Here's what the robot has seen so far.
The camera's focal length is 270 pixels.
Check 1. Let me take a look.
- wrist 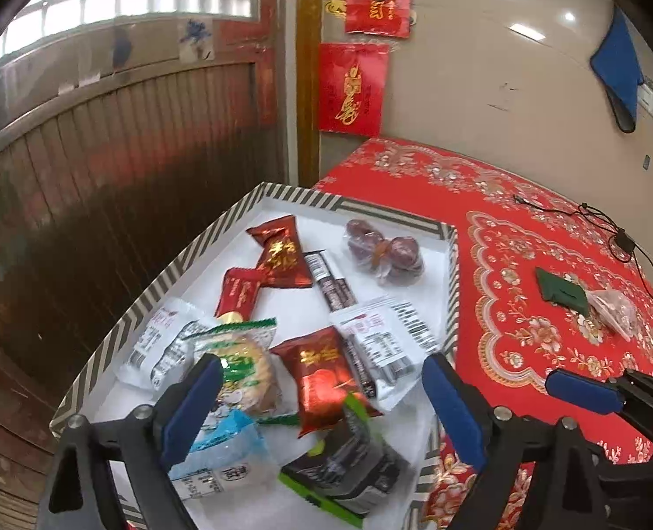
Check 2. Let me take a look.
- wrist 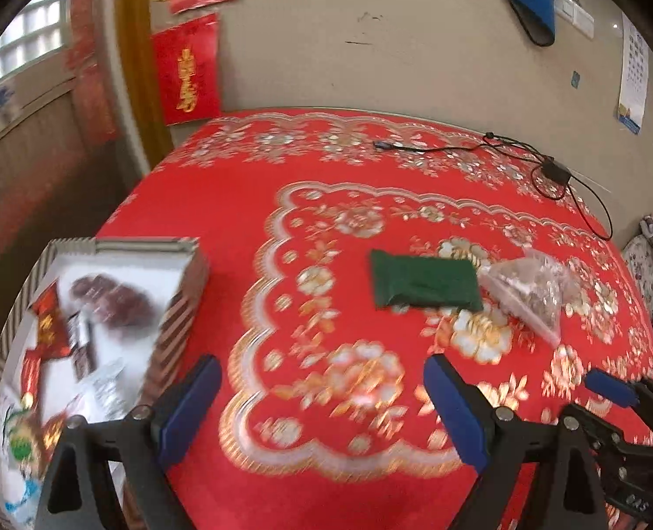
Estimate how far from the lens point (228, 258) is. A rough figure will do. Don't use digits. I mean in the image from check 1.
Twenty-six centimetres.
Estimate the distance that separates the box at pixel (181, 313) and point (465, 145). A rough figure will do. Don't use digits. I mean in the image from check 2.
Fifty-three centimetres.
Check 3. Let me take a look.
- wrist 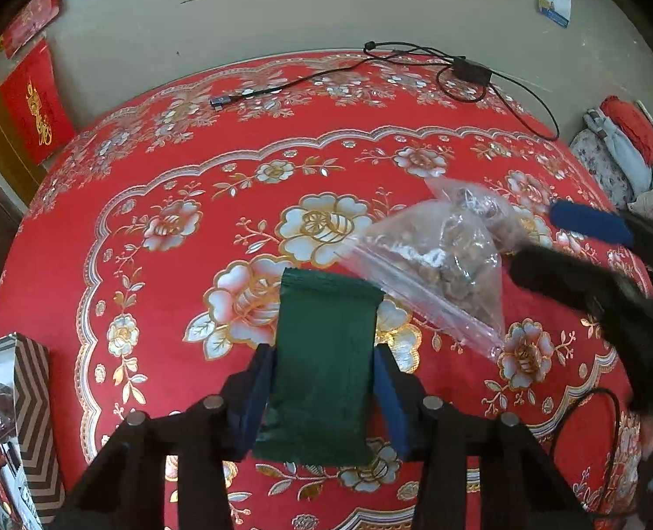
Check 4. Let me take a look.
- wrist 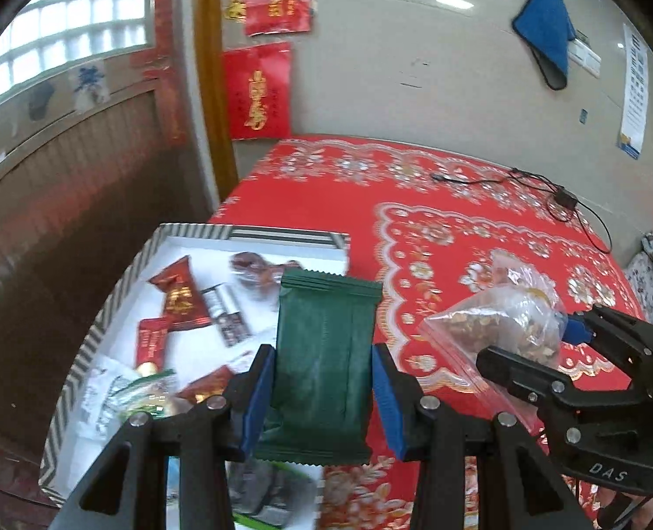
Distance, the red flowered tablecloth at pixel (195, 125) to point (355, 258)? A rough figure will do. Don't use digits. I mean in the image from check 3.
Twenty-four centimetres.
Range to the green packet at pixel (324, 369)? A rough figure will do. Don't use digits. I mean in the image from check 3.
Eleven centimetres.
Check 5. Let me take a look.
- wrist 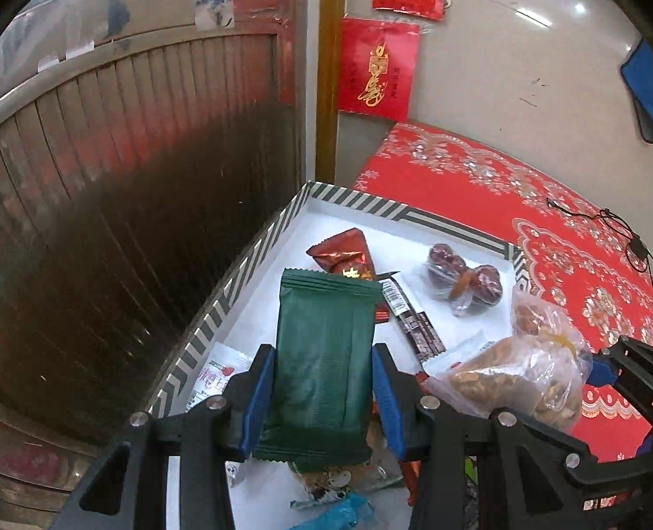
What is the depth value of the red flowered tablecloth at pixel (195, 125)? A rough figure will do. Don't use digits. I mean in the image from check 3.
Twenty-four centimetres.
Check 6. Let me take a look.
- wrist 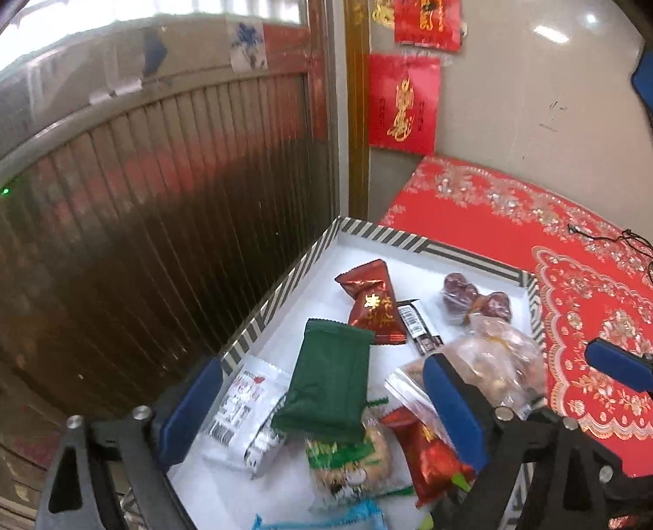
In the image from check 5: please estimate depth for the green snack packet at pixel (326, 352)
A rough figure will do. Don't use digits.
Twelve centimetres.
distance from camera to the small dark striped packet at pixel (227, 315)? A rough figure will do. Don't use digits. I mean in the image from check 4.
Twenty-three centimetres.
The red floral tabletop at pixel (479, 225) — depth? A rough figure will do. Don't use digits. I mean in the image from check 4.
Thirty-seven centimetres.
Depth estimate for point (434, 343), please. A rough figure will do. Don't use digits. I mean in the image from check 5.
Seventeen centimetres.
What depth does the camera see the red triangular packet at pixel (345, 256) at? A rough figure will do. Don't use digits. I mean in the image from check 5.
Nineteen centimetres.
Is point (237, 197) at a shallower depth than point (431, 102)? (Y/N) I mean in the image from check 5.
Y.
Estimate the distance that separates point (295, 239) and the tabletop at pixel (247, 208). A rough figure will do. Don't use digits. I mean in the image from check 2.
Seven centimetres.
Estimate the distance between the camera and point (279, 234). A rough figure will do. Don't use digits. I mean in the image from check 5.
Twenty-two centimetres.
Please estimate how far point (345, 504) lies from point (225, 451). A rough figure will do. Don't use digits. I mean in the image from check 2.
Eight centimetres.
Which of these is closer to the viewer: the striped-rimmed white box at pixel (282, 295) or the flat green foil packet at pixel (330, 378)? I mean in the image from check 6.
The flat green foil packet.
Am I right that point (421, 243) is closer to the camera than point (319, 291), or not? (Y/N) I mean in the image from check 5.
N.
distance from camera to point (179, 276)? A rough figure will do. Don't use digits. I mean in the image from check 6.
Thirty-two centimetres.
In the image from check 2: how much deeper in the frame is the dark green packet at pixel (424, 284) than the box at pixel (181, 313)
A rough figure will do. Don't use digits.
Four centimetres.
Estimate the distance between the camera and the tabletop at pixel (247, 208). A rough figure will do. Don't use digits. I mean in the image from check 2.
Twenty-seven centimetres.
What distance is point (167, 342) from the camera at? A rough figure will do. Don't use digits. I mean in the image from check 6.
Thirty-one centimetres.
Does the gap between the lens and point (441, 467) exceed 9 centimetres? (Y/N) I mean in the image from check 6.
Y.
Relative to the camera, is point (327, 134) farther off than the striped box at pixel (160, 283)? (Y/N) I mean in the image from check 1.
Y.
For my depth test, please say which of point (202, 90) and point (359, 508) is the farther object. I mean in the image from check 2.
Point (202, 90).
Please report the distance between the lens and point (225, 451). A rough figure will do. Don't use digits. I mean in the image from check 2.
Twelve centimetres.
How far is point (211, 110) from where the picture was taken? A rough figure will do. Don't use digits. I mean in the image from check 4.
Fifty-four centimetres.
